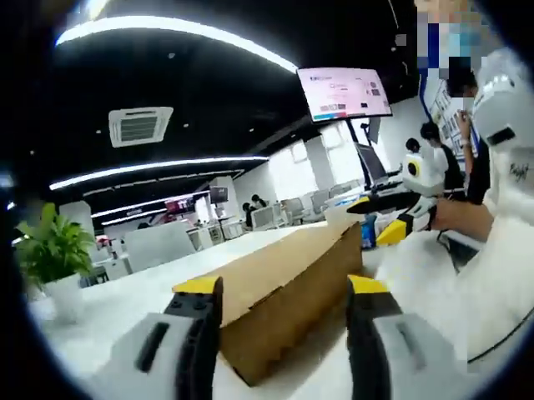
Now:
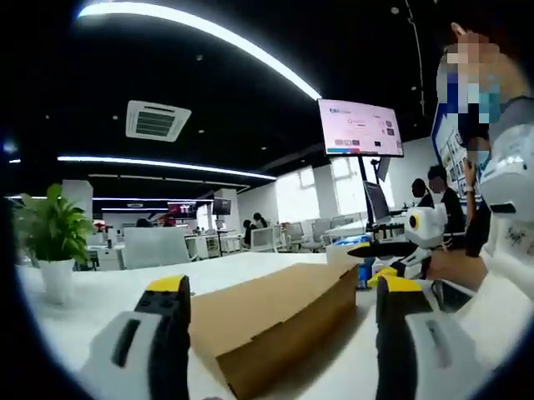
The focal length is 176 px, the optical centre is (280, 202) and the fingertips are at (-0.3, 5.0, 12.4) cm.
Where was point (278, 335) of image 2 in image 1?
[279, 302]
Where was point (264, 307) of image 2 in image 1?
[264, 275]
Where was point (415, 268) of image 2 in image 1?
[423, 219]
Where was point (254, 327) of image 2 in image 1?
[253, 296]
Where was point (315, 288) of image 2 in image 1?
[316, 250]
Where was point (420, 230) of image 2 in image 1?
[421, 177]
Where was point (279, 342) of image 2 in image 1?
[281, 311]
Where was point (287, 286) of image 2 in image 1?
[287, 251]
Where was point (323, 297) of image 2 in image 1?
[324, 257]
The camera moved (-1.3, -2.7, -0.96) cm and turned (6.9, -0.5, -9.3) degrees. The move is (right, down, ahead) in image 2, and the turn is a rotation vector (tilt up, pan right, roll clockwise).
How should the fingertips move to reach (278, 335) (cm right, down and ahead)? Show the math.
Match in image 1: (279, 302)
Lens distortion: significant, but it mostly cancels in the depth
With the camera's turn undone = (279, 302) rotated by (-6.9, 0.5, 9.3) degrees = (261, 331)
Disparity in x = 261 − 278 = -17 px
Pixels from centre = 261 − 280 = -19 px
Depth = (focal length × move right − pixels from centre × move ahead) / disparity = (176 × (-1.3) − (-19) × (-0.96)) / (-17) = (-228.8 − 18.24) / (-17) = -247.04 / (-17) = 14.5 cm
Right of the camera ≈ -0.2 cm
Down from the camera ≈ 13.9 cm
From the fingertips = (right, down, depth) − fingertips = (-0.2, 13.9, 14.5) − (-0.3, 5.0, 12.4) = (0.1, 8.9, 2.1) cm
Is that point where the fingertips would close? no
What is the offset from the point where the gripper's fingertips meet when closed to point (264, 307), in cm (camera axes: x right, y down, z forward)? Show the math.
Match in image 1: (264, 275)
Lens distortion: significant, but it mostly cancels in the depth
With the camera's turn undone = (264, 275) rotated by (-6.9, 0.5, 9.3) degrees = (251, 297)
Disparity in x = 251 − 264 = -13 px
Pixels from centre = 251 − 280 = -29 px
Depth = (focal length × move right − pixels from centre × move ahead) / disparity = (176 × (-1.3) − (-29) × (-0.96)) / (-13) = (-228.8 − 27.84) / (-13) = -256.64 / (-13) = 19.7 cm
Right of the camera ≈ -2.0 cm
Down from the camera ≈ 13.6 cm
From the fingertips = (right, down, depth) − fingertips = (-2.0, 13.6, 19.7) − (-0.3, 5.0, 12.4) = (-1.7, 8.6, 7.3) cm
Is that point where the fingertips would close? no
